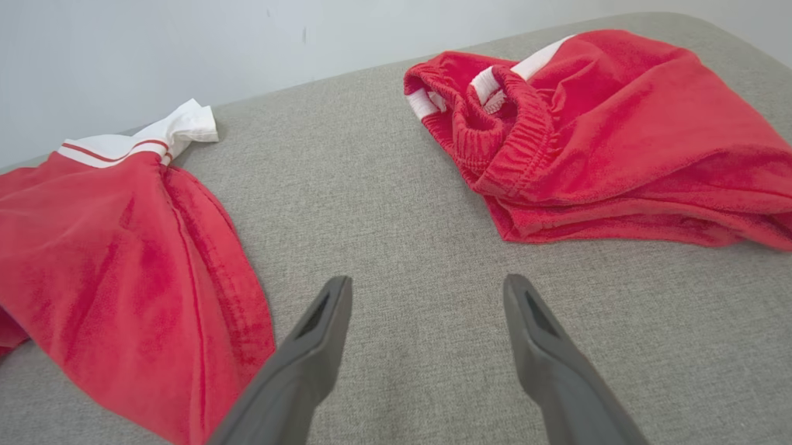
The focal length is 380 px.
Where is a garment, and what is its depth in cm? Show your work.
Location: (607, 144)
Endpoints: (429, 131), (786, 142)
Span in the image = √((786 − 429)² + (142 − 131)²) = 357 px
Actual span ≈ 17.0 cm
Distance = focal length × actual span / span in the image = 380 × 17.0 / 357 = 18.1 cm
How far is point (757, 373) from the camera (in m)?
0.141
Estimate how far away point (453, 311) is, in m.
0.172
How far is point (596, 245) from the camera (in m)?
0.182
